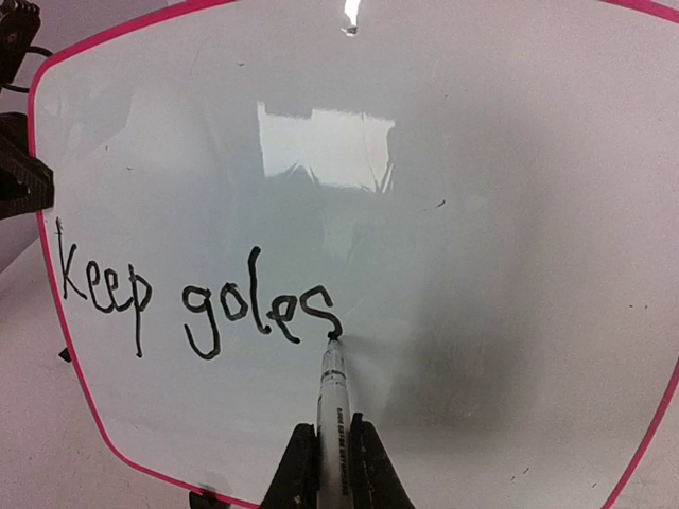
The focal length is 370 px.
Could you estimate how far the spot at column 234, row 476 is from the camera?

187 mm

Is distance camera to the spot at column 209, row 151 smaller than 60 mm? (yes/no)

no

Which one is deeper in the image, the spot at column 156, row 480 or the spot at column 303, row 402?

the spot at column 156, row 480

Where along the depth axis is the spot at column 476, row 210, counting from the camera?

118 mm

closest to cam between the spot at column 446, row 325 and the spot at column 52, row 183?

the spot at column 446, row 325

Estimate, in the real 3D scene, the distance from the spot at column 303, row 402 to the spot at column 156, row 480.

181 mm

